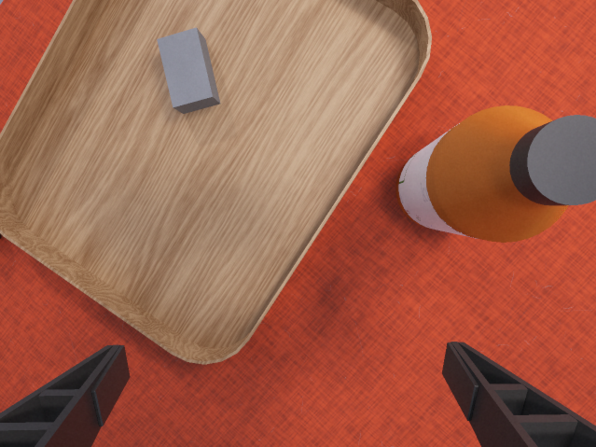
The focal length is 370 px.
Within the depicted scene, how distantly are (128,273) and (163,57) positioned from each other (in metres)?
0.181

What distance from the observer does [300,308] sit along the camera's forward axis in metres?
0.308

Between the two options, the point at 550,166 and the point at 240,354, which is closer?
the point at 550,166

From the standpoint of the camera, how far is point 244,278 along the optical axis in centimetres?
30.9

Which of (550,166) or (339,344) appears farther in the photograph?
(339,344)

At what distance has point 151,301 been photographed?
319 millimetres

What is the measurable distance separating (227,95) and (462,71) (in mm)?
187

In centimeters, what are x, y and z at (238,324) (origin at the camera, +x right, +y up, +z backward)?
(-5.0, -8.5, -31.1)

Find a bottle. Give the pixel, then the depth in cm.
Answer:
(495, 175), 14.8 cm

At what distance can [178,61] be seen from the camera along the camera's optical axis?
0.287m

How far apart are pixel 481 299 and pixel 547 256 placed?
59 mm

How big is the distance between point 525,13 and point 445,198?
0.687 ft

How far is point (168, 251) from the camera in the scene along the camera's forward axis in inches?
12.41

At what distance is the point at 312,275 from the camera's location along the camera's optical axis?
30.6 centimetres

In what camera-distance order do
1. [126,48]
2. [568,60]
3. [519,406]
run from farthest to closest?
1. [126,48]
2. [568,60]
3. [519,406]

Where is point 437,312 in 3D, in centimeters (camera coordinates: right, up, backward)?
(11.2, -7.1, -29.7)

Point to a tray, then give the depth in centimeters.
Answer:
(207, 175), 30.9 centimeters

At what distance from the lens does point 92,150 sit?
0.319m

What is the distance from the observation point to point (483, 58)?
0.936ft

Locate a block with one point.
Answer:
[188, 71]
